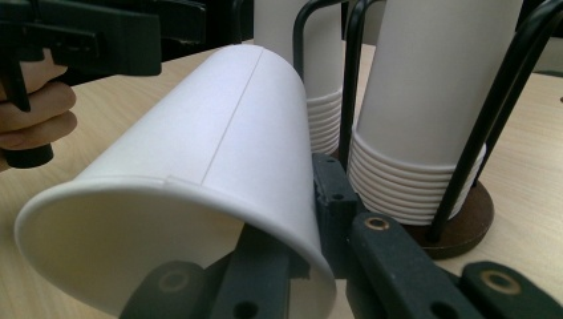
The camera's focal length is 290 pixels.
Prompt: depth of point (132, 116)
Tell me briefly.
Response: About 33.4 cm.

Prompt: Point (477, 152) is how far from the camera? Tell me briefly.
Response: 13.1 cm.

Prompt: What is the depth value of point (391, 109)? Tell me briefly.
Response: 14.8 cm or so.

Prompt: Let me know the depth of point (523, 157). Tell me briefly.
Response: Roughly 24.5 cm.

